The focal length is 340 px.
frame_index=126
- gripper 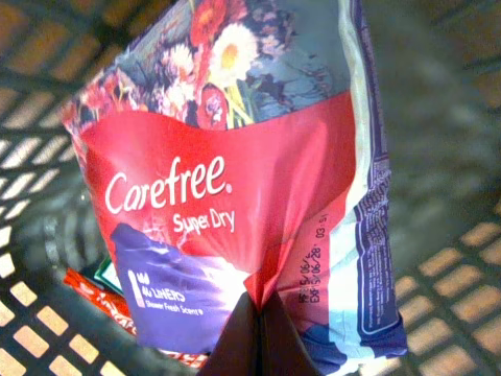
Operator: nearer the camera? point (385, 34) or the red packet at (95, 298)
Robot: point (385, 34)
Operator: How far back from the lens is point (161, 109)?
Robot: 101 millimetres
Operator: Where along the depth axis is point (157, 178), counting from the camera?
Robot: 104 millimetres
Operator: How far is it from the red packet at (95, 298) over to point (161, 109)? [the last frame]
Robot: 248 millimetres
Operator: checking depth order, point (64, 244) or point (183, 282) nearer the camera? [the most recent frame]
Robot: point (183, 282)
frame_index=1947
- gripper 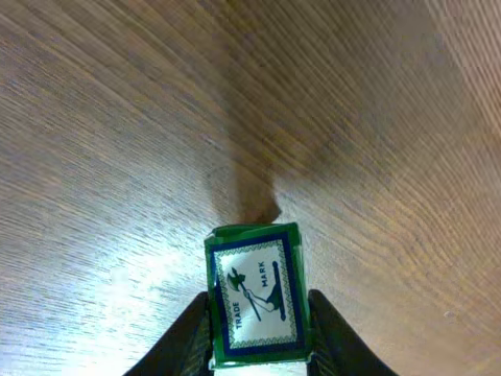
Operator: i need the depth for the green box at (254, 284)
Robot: 87 millimetres
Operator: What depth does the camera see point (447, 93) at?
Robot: 160 millimetres
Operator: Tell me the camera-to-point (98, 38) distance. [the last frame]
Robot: 114 millimetres
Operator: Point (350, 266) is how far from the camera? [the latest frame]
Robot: 218 millimetres
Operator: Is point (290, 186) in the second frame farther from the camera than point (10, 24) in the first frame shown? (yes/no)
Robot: yes
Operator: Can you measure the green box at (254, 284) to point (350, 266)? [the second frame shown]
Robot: 149 millimetres
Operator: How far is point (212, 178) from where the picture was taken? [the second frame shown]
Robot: 156 millimetres
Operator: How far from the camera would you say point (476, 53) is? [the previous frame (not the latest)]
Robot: 188 millimetres
